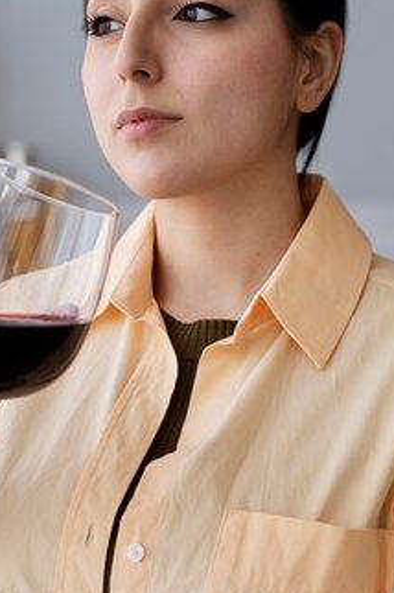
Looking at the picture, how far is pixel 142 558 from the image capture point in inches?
45.7

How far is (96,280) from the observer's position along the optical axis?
3.29 feet

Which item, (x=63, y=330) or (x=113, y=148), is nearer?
(x=63, y=330)

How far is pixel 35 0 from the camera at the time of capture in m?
4.63

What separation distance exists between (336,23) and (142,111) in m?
0.27

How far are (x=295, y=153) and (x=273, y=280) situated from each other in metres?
0.18

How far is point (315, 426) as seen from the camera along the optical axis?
1.19m

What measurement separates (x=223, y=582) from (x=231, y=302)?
0.28 metres

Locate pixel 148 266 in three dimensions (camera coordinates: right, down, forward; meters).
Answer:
(-0.05, -0.03, 1.33)

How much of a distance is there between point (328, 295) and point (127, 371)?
191 millimetres

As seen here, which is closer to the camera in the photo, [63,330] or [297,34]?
[63,330]

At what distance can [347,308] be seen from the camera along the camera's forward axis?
1250 mm

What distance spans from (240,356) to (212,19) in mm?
291

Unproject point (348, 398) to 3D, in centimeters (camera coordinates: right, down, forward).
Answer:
(13, 9, 120)

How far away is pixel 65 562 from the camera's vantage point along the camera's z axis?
1.18 m

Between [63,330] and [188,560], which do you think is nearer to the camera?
[63,330]

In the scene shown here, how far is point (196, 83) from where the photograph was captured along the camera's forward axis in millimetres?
1202

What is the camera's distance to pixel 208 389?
1236mm

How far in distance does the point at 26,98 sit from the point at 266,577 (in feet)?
12.0

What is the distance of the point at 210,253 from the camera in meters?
1.32

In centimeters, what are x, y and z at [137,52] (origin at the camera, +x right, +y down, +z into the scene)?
(-5, -20, 119)
